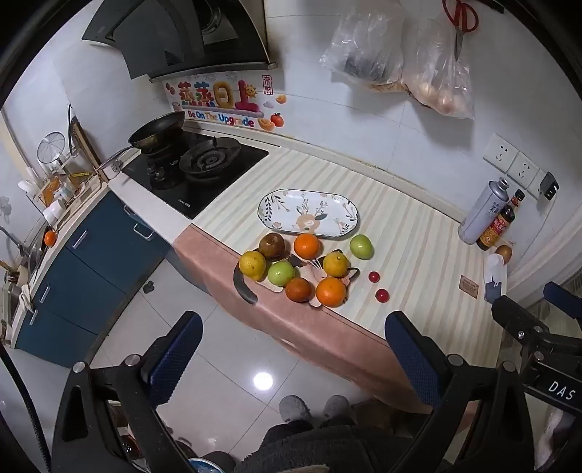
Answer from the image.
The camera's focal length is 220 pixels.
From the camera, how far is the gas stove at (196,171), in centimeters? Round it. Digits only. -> 70
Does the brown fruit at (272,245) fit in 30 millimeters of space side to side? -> Nope
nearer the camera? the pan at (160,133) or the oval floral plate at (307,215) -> oval floral plate
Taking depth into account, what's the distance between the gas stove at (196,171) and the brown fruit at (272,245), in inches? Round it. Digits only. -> 17
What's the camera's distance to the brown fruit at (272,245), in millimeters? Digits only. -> 516
